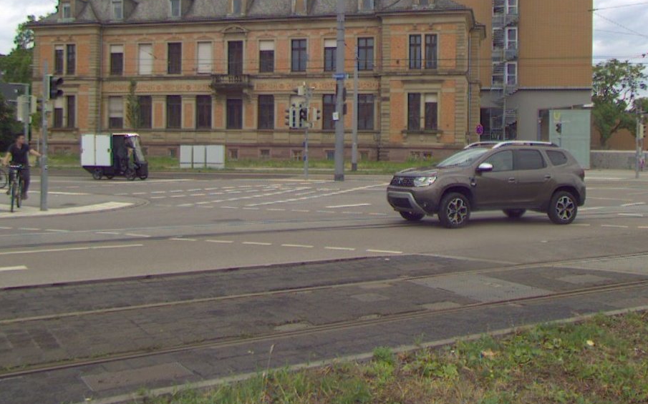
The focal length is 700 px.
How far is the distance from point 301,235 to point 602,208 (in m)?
8.97

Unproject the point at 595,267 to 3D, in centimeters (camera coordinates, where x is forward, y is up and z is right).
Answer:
(872, -75, 329)

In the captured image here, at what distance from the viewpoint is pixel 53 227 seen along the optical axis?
1195 centimetres

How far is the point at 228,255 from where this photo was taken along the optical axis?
9.26 metres

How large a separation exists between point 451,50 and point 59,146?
32.5 m

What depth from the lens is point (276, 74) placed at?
53.8 m

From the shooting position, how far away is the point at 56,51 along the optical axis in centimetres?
5765

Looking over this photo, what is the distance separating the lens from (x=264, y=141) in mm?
54429

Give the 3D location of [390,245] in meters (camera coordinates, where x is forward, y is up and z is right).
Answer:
(9.97, -0.58, 0.93)

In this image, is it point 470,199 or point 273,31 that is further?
point 273,31

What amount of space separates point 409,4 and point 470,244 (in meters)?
42.3

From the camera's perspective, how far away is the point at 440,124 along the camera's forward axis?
1988 inches

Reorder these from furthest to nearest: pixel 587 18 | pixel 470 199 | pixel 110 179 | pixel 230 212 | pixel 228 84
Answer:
pixel 587 18 > pixel 228 84 > pixel 110 179 > pixel 230 212 > pixel 470 199

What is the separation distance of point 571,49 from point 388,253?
71.3m

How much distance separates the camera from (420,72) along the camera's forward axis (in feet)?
166

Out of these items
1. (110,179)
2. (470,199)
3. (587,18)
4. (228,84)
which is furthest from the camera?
(587,18)

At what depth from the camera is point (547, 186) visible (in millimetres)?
14787

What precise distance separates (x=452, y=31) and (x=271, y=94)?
47.3 ft

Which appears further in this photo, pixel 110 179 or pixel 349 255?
pixel 110 179

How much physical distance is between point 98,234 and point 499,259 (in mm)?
6215

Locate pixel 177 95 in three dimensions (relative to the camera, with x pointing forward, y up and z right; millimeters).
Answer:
(55953, 8250, -11727)

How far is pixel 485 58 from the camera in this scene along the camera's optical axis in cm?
7613
